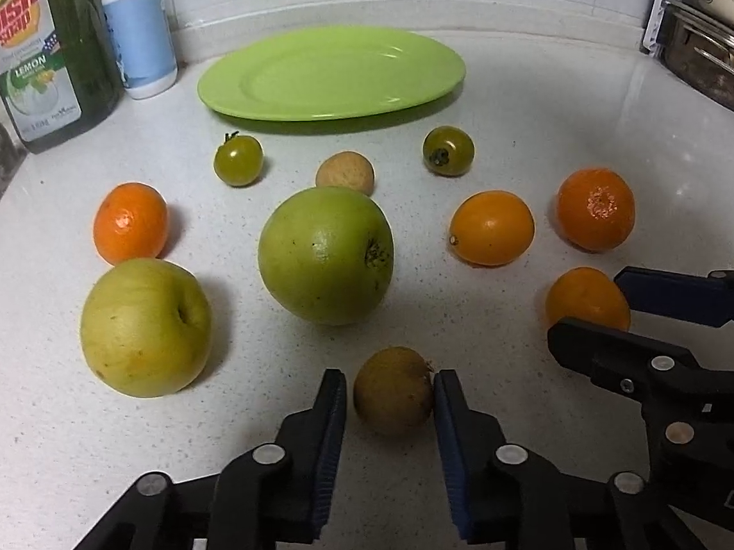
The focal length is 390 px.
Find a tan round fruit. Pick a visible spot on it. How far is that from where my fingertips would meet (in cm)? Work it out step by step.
Where the fingertips would meet: at (388, 383), depth ≈ 13.1 cm
Tan round fruit: at (392, 384), depth ≈ 11.1 cm
Ahead = object depth - fingertip depth = 11.1 - 13.1 = -2.0 cm
Right of the fingertips ≈ 0.1 cm
Down from the fingertips ≈ -0.5 cm
Distance = sqrt(ahead^2 + right^2 + down^2) = sqrt((-2.0)^2 + 0.1^2 + (-0.5)^2) = 2.1 cm
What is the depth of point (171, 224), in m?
0.19
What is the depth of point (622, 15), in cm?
46.1
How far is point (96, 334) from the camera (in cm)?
9.8
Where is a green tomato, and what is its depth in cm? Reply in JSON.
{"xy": [449, 150], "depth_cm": 19.8}
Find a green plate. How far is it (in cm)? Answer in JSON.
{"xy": [334, 72], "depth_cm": 30.1}
